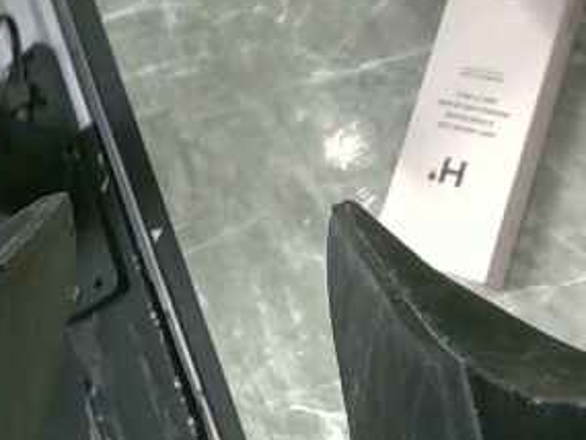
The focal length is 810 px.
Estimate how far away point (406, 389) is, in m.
0.08
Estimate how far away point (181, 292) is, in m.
0.48
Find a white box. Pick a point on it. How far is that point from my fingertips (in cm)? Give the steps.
Where the fingertips would meet: at (194, 217), depth ≈ 14.9 cm
White box: at (457, 202), depth ≈ 37.0 cm
Ahead = object depth − fingertip depth = 37.0 − 14.9 = 22.1 cm
Right of the fingertips ≈ 11.2 cm
Down from the fingertips ≈ 2.1 cm
Straight-line distance = √(ahead² + right² + down²) = √(22.1² + 11.2² + 2.1²) = 24.9 cm
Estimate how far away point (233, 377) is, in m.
0.45
